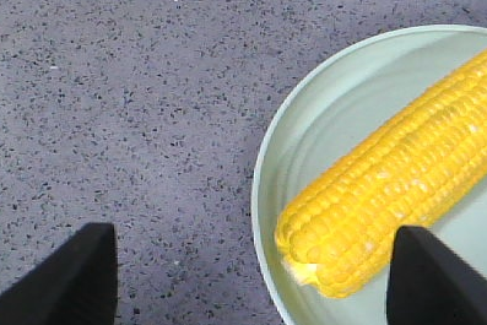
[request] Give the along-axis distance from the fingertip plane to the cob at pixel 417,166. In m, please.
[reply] Something like 0.130 m.
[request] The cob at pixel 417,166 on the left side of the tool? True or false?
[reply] false
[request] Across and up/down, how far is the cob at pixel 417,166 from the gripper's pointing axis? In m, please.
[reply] Move 0.069 m to the right and 0.042 m down.
